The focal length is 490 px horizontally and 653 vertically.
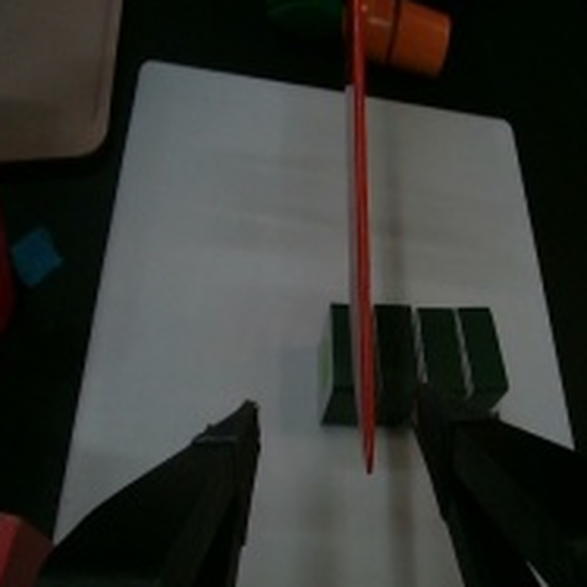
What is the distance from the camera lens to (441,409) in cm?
12.1

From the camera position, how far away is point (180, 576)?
77mm

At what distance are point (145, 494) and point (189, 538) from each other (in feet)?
0.05

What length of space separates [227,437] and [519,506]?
0.07 meters

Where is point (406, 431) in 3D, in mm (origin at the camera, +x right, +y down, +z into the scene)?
(53, 48, 221)

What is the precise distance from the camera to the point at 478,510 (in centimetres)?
11.2

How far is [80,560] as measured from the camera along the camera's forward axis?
73mm

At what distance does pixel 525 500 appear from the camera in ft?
0.26

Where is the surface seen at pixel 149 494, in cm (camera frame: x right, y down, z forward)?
(-2.7, 2.9, 9.1)

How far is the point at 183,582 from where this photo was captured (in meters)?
0.08

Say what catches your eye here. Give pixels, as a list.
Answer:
- white board [230,277]
- blade [362,246]
- dark green sushi roll [419,362]

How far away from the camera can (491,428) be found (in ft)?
0.35

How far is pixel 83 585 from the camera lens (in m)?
0.07
